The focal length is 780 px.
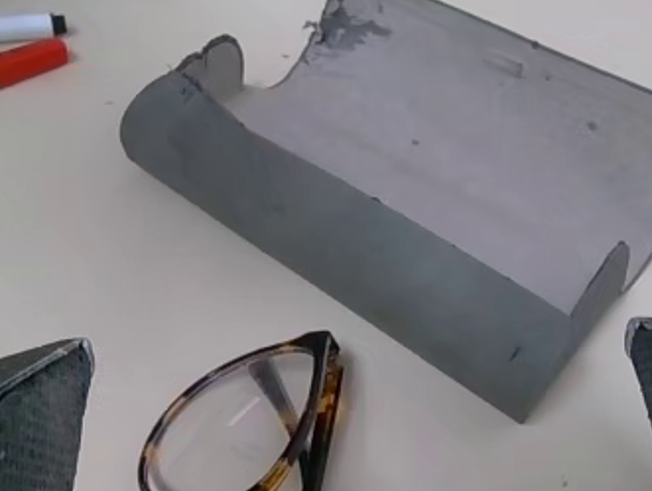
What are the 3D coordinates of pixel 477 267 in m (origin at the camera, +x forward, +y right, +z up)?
(0.191, 0.037, -0.006)

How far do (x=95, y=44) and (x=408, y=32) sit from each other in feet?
0.41

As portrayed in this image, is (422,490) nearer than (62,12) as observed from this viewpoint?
Yes

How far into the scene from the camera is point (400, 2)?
0.955ft

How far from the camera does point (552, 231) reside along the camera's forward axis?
24.9 cm

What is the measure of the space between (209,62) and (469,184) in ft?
0.31

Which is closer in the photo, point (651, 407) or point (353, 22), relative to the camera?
point (651, 407)

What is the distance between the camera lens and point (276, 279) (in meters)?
0.23

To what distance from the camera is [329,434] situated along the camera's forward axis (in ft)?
0.60

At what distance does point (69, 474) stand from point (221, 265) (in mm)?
144

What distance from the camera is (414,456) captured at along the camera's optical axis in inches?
7.36

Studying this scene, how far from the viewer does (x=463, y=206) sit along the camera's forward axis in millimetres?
255

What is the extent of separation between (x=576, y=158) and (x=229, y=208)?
4.63 inches

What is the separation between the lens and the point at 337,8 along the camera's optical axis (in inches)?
12.06

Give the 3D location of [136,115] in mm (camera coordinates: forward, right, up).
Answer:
(240, -58, 39)

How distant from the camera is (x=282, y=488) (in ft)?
0.58

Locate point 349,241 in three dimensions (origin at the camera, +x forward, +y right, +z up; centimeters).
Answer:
(21.2, 0.6, 0.1)

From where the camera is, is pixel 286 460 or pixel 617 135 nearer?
pixel 286 460

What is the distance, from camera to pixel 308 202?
21.6 cm

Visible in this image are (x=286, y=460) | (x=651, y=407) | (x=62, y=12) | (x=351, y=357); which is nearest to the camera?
(x=651, y=407)

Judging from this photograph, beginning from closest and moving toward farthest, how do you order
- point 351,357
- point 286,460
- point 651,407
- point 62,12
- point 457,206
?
point 651,407, point 286,460, point 351,357, point 457,206, point 62,12

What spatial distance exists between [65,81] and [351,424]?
180mm
